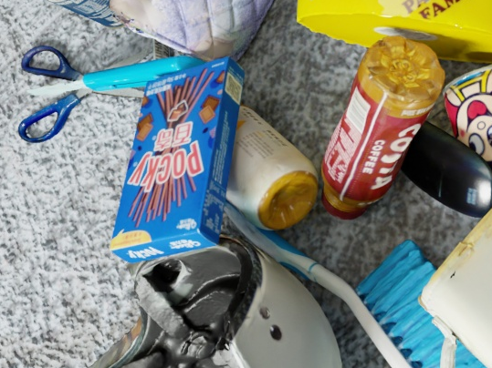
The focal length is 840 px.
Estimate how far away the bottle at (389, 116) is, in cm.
61.6
